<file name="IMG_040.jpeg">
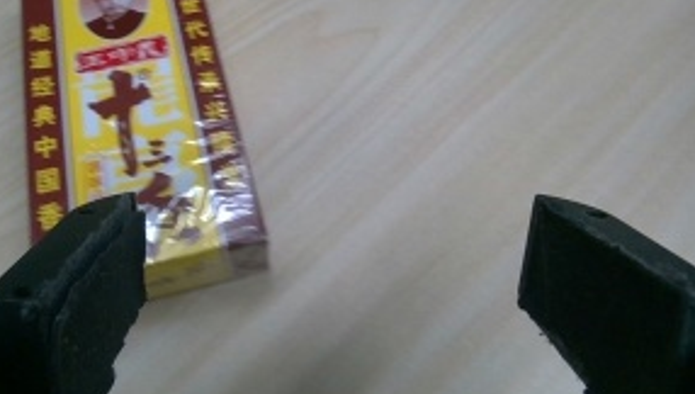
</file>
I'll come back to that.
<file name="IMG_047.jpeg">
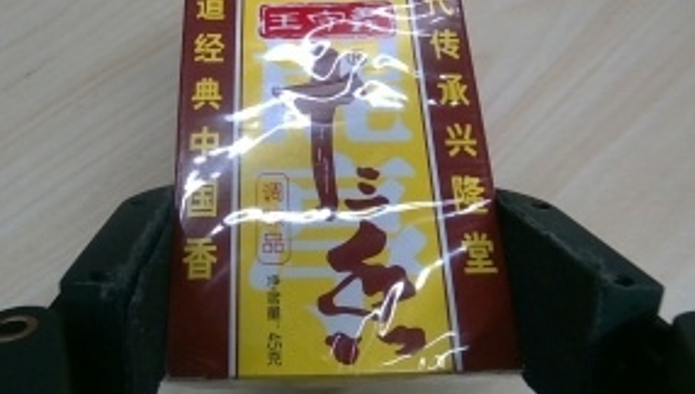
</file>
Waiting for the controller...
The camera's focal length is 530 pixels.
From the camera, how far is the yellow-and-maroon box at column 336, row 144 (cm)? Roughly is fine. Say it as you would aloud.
nine centimetres
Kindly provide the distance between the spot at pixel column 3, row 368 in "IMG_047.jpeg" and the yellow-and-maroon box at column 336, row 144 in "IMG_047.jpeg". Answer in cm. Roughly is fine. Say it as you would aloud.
six centimetres
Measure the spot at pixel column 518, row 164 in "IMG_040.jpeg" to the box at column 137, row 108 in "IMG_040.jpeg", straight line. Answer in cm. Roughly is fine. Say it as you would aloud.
twelve centimetres
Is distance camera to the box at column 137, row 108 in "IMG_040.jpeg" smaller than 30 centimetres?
yes
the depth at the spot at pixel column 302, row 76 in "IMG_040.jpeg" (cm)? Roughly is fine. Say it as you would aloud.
nineteen centimetres
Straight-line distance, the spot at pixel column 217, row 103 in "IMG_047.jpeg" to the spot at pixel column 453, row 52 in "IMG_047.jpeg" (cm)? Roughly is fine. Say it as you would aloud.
four centimetres
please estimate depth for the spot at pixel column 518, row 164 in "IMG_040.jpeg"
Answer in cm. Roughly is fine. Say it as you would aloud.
eighteen centimetres
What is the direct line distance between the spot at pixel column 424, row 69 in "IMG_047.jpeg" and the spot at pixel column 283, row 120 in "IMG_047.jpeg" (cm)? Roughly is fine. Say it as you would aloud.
three centimetres
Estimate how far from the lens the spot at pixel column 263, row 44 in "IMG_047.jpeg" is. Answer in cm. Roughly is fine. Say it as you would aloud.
nine centimetres
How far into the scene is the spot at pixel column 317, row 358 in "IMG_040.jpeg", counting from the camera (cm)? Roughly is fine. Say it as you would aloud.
fourteen centimetres
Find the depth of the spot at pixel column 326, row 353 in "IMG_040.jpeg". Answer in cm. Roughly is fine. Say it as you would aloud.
fifteen centimetres
